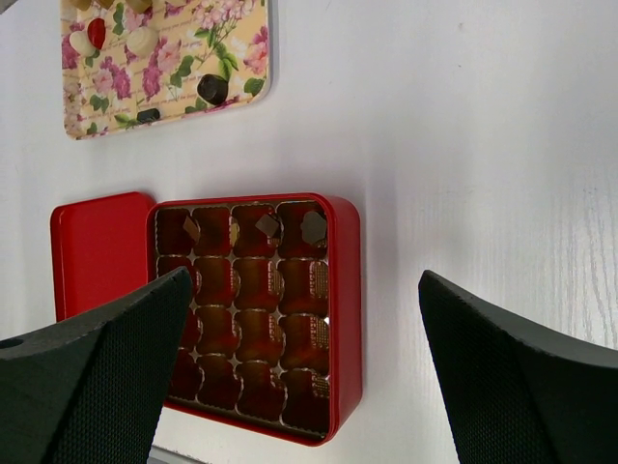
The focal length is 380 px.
Forward distance along the gripper's axis, fingertips to the flowered tray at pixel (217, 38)? Roughly is fine. Tell me briefly.
Close to 30 cm.
Tell me the sideways distance I'd have to cover to line up with the flowered tray. Roughly is fine. Tell me briefly.
About 9 cm to the left.
how much further forward from the fingertips to the red lid
Roughly is fine. Answer in a sentence.
I'd say 19 cm.
